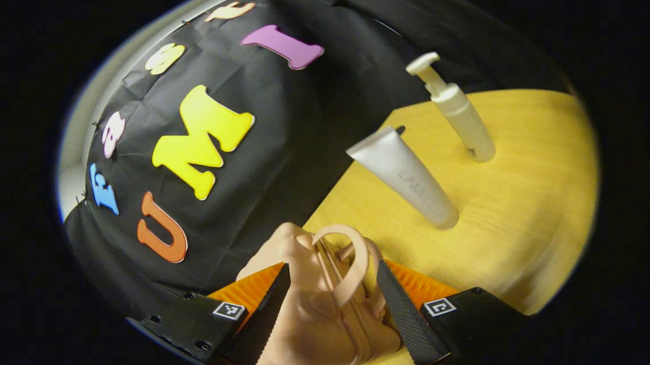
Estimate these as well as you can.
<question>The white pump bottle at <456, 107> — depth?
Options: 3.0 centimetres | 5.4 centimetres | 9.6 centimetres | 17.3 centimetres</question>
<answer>17.3 centimetres</answer>
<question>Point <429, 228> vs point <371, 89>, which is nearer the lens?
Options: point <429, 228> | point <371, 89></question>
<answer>point <429, 228></answer>
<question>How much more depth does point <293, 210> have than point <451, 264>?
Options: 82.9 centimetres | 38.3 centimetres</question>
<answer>38.3 centimetres</answer>
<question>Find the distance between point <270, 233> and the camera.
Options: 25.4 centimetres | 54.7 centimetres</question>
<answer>54.7 centimetres</answer>
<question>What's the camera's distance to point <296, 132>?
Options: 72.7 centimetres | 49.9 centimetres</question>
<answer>49.9 centimetres</answer>
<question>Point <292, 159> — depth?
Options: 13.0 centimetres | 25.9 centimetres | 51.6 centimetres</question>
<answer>51.6 centimetres</answer>
